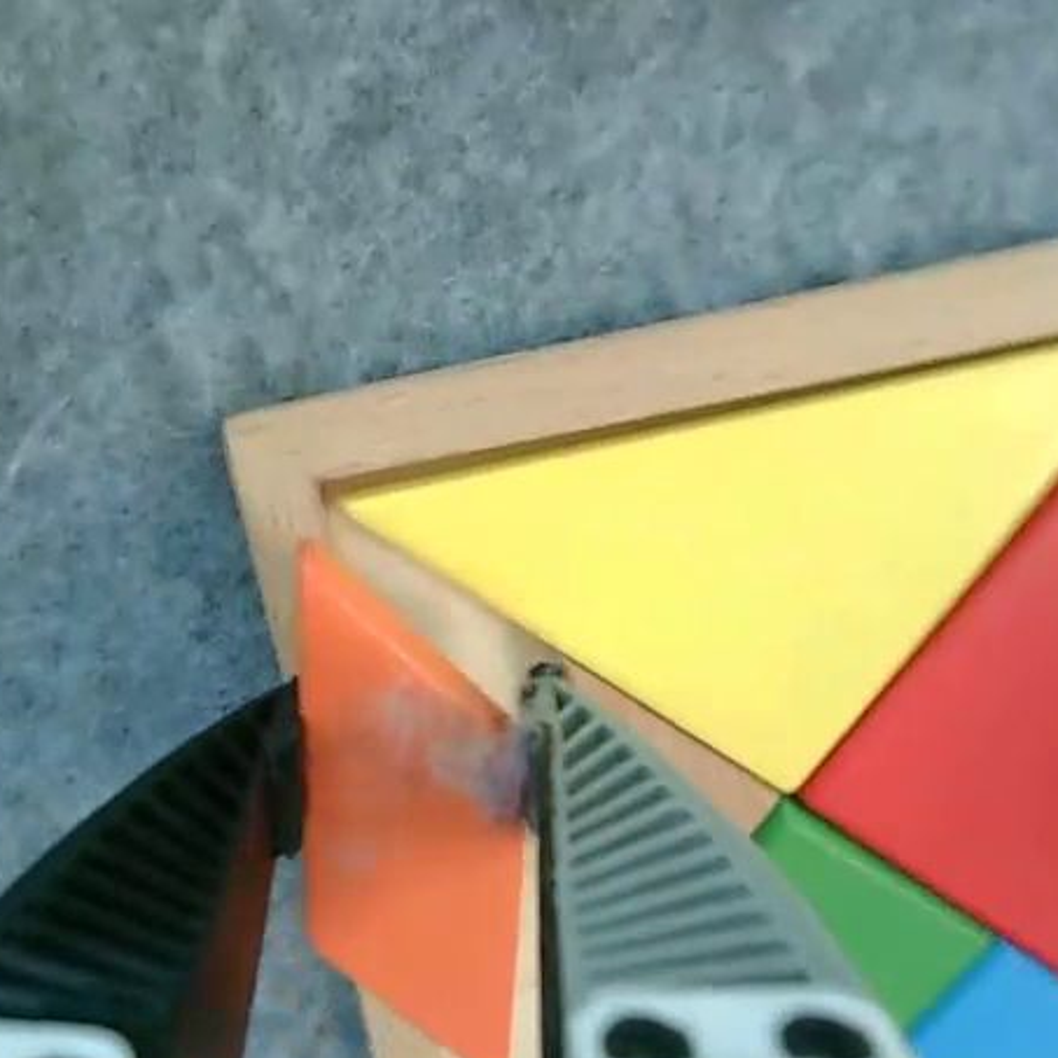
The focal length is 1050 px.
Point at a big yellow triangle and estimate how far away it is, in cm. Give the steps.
Position in the image: (727, 550)
Edges: (730, 411), (805, 777)
Apparent size = √((805 - 730)² + (777 - 411)²) = 374 px
True size ≈ 4.8 cm
Depth = focal length × true size / apparent size = 1050 × 4.8 / 374 = 13.5 cm
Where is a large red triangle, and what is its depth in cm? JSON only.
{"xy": [1031, 727], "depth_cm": 13.0}
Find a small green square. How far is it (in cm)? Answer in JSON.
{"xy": [879, 919], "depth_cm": 14.0}
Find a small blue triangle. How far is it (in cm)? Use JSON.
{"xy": [1031, 1033], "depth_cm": 14.3}
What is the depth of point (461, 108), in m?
0.125
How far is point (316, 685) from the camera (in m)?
0.120
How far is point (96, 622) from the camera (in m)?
0.146
